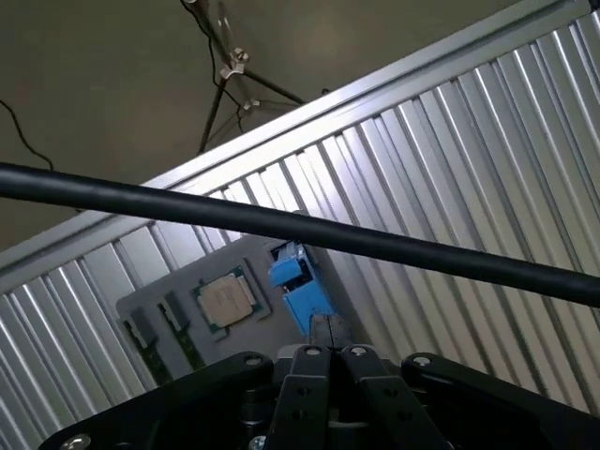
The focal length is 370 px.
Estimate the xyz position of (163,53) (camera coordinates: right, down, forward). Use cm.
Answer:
(-44.0, -56.7, 118.4)

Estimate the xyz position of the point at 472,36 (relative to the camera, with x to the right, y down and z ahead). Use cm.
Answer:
(16.3, -18.2, 34.5)

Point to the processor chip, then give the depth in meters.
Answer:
(226, 301), 0.340 meters

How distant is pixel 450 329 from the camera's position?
365mm

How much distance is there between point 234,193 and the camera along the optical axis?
35.5 centimetres

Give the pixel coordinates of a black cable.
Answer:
(280, 226)

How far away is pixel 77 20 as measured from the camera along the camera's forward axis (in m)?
1.180

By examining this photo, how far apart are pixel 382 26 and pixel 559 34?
97.0 centimetres

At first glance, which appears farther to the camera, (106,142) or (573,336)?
(106,142)

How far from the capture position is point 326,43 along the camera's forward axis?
1196 millimetres

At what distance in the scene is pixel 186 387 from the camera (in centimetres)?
9.2

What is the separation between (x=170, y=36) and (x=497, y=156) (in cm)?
116.7

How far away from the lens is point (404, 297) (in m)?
0.362

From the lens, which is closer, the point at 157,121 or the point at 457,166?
the point at 457,166

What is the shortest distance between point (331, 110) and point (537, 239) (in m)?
0.238

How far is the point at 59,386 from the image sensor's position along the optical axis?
36.8cm

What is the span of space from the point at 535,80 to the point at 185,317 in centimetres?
40.5

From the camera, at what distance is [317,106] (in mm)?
348

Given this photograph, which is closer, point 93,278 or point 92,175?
point 93,278
